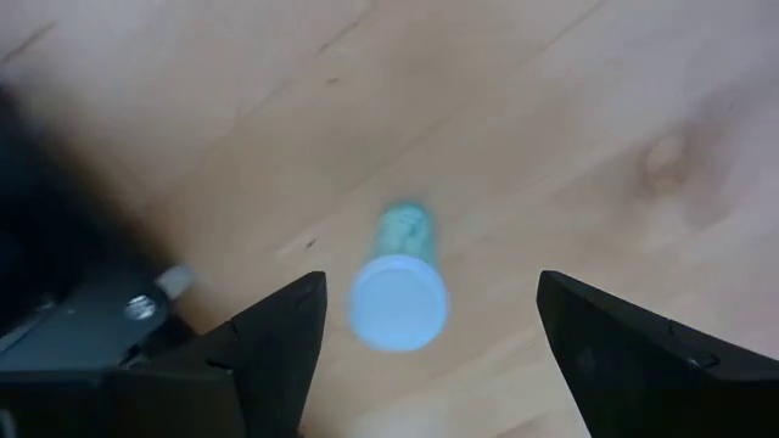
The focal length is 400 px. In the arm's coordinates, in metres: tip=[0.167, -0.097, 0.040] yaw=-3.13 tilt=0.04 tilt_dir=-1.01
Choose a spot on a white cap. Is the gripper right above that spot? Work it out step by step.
White cap: pixel (398, 312)
Going straight down, the gripper lands at: (429, 292)
Offset right in the image ≈ -0.009 m
Offset up in the image ≈ -0.003 m
Image right, in the arm's axes = (cos(yaw), sin(yaw)) = (cos(-3.13), sin(-3.13)) = (-1.000, -0.012)
Image up, in the arm's axes = (-sin(yaw), cos(yaw)) = (0.012, -1.000)
Move = offset right × image right + offset up × image up = -0.009 × (-1.000, -0.012) + (-0.003) × (0.012, -1.000) = (0.009, 0.003) m
Goal = tip + move = (0.167, -0.097) + (0.009, 0.003) = (0.176, -0.094) m
Length of the move = √(0.009² + 0.003²) = 0.009 m
Lined up (within 0.02 m)? 0.009 < 0.02, so yes
